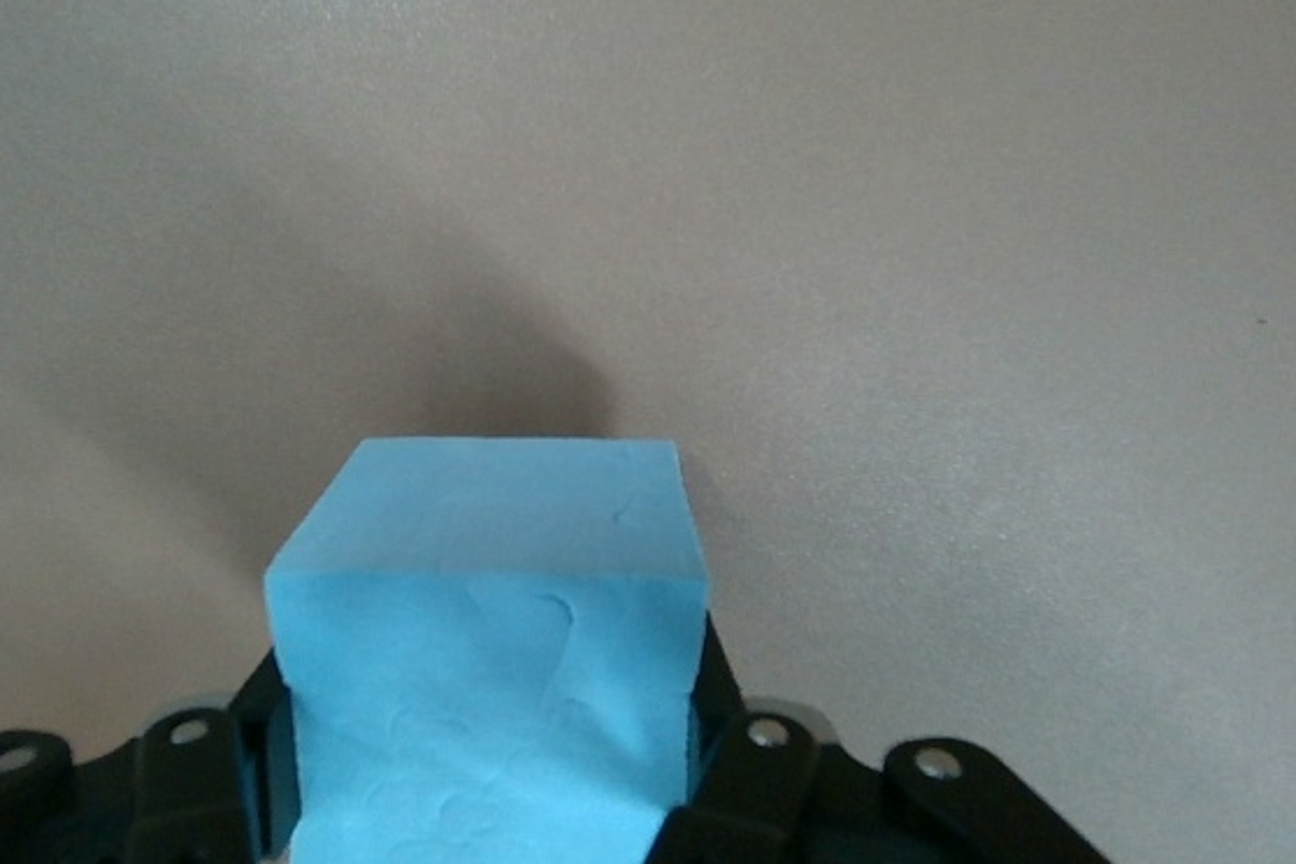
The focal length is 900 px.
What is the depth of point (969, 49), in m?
0.187
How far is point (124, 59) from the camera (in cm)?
18.6
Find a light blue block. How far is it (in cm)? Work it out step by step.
Pixel: (488, 602)
Opposite edges: (279, 663), (695, 663)
Size in the image = 695 - 279 = 416 px
Actual size: about 5.7 cm
Distance from the camera = focal length * actual size / size in the image = 900 * 5.7 / 416 = 12.3 cm
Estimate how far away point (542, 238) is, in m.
0.193
